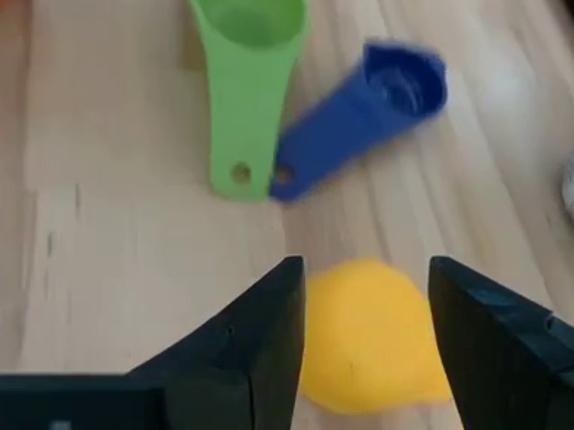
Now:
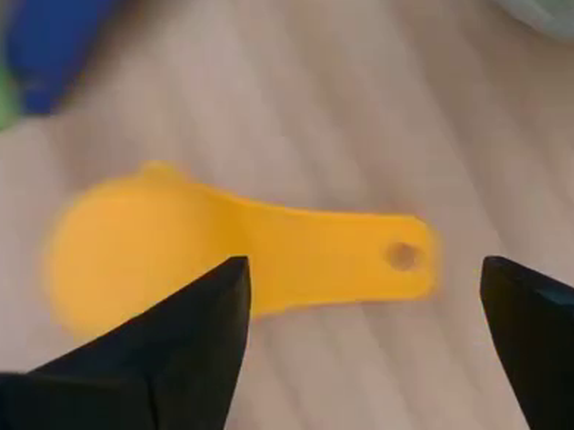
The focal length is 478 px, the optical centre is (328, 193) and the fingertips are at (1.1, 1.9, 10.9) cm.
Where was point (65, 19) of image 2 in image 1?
[330, 146]
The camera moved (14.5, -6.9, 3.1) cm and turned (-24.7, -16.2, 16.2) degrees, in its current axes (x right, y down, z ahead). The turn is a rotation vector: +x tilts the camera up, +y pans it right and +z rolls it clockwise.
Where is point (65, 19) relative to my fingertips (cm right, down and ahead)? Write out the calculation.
In image 1: (330, 146)
Lens distortion: small
With the camera's turn undone = (330, 146) rotated by (24.7, 16.2, -16.2) degrees = (431, -112)
Shift in x = 431 − 65 = 366 px
Pixels from centre = 431 − 328 = 103 px
Depth = (focal length × move right − pixels from centre × move ahead) / shift = (478 × 14.5 − 103 × 3.1) / 366 = (6931 − 319.3) / 366 = 6611.7 / 366 = 18.1 cm
Right of the camera ≈ -10.1 cm
Down from the camera ≈ -6.7 cm
From the fingertips = (right, down, depth) − fingertips = (-10.1, -6.7, 18.1) − (1.1, 1.9, 10.9) = (-11.2, -8.6, 7.2) cm
Between the fingers? no
